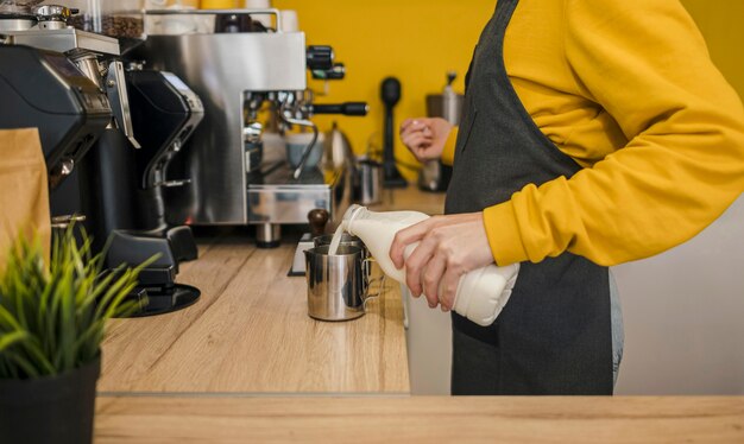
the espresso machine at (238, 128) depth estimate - 2.1 metres.
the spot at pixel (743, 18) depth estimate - 2.6 metres.
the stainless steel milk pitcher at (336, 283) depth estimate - 1.6 metres.
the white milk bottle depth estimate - 1.3 metres.
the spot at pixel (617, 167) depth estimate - 1.3 metres.
